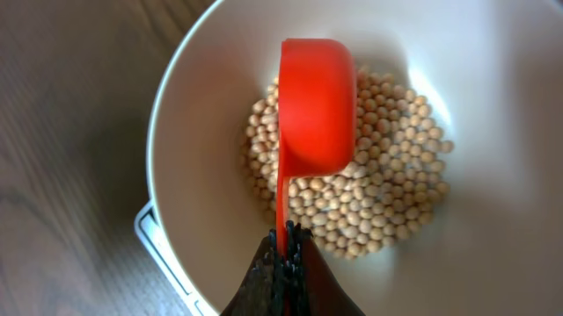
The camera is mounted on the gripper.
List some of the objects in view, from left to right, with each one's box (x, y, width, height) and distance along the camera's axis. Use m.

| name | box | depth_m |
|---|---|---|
| white plastic object | [134, 201, 83, 115] | 0.214 |
| white bowl | [148, 0, 415, 315] | 0.121 |

